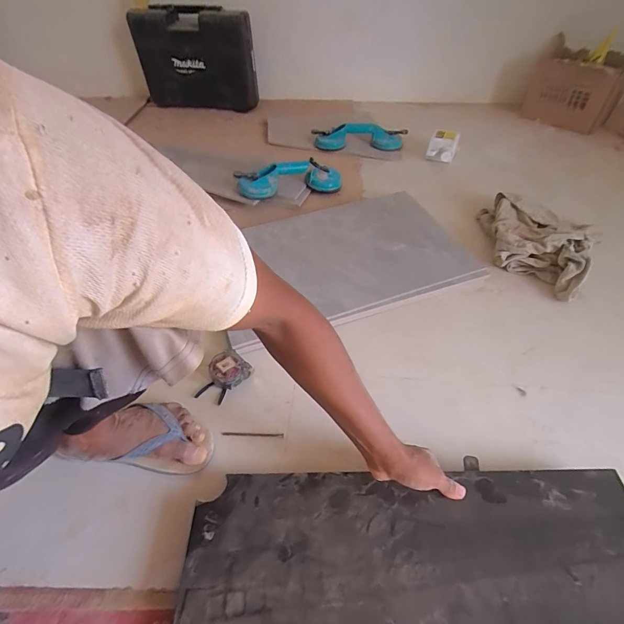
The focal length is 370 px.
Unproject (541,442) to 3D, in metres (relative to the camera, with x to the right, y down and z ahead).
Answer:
(0.376, 0.213, 0.602)

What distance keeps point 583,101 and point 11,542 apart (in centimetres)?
198.0

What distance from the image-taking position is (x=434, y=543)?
18.58 inches

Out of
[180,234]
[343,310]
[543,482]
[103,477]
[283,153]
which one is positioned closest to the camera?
[180,234]

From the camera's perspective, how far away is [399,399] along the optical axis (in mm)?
655

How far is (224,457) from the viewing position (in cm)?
59.9

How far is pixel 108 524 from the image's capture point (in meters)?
0.539

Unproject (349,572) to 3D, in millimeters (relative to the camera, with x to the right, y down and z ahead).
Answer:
(46, 320, 451)

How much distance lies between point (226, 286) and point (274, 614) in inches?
15.71

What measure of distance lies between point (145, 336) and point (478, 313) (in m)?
0.710

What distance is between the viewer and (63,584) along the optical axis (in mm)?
483

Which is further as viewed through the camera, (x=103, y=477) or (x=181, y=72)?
(x=181, y=72)

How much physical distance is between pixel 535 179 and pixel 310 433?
3.958 ft

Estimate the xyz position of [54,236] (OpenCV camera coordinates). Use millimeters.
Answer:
(-115, -34, 164)

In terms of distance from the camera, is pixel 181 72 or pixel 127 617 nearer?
pixel 127 617

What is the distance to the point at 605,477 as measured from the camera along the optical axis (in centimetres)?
52.3

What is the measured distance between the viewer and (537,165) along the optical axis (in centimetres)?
124.6

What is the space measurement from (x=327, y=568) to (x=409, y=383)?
33.1 centimetres

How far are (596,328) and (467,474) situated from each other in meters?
0.469

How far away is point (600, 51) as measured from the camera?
134.3cm

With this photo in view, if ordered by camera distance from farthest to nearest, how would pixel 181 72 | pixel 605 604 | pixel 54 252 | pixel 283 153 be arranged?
pixel 181 72 > pixel 283 153 > pixel 605 604 > pixel 54 252

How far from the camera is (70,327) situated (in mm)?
196
